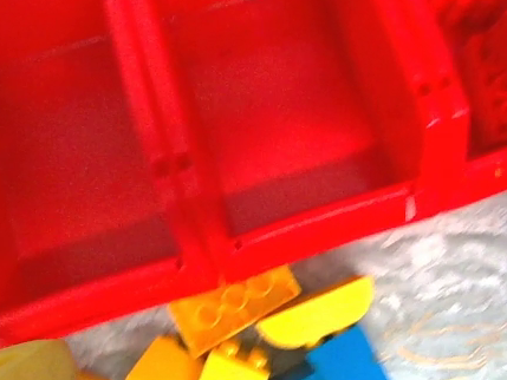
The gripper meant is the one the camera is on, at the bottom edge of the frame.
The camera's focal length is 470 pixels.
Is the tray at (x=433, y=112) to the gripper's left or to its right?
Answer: right
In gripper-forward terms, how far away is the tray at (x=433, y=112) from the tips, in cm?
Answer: 13.5
